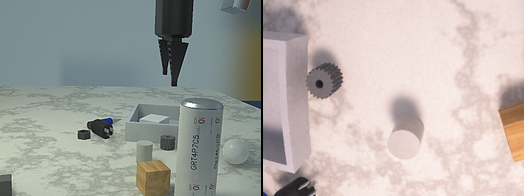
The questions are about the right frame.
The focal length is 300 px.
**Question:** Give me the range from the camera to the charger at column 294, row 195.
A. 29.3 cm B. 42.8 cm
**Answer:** A.

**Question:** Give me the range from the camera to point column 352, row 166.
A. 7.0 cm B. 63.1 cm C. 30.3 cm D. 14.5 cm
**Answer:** C.

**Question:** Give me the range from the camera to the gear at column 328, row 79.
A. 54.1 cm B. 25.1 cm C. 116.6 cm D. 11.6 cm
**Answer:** B.

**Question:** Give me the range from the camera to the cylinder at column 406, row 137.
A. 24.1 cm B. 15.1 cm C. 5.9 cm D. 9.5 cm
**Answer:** A.

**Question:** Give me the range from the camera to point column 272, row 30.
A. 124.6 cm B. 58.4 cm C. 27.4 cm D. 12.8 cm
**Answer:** C.

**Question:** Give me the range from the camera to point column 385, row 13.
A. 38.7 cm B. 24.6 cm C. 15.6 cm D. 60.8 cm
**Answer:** B.

